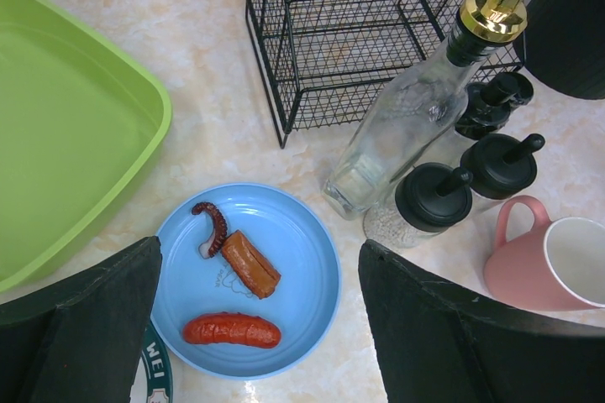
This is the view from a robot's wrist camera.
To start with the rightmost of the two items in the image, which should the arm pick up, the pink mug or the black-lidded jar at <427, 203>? The pink mug
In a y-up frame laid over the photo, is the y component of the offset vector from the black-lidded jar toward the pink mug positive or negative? Negative
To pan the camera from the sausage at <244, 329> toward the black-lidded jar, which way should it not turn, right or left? Left
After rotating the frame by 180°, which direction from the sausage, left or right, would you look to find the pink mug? Left
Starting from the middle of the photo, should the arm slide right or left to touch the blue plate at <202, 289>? Left
